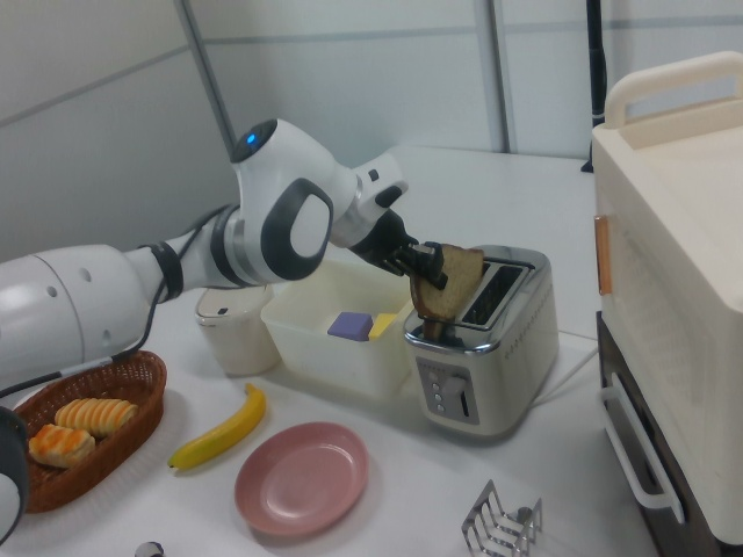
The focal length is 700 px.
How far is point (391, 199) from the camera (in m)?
0.843
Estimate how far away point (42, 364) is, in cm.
56.1
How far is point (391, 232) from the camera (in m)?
0.883
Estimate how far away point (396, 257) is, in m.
0.924
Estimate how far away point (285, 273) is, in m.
0.756
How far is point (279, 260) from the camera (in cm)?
74.6
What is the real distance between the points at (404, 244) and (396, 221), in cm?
3.2
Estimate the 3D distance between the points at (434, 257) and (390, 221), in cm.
7.5
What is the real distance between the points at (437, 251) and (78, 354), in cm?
46.8
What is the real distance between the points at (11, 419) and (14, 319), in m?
0.076
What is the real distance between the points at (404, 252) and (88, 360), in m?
0.435
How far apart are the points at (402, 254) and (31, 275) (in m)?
0.472
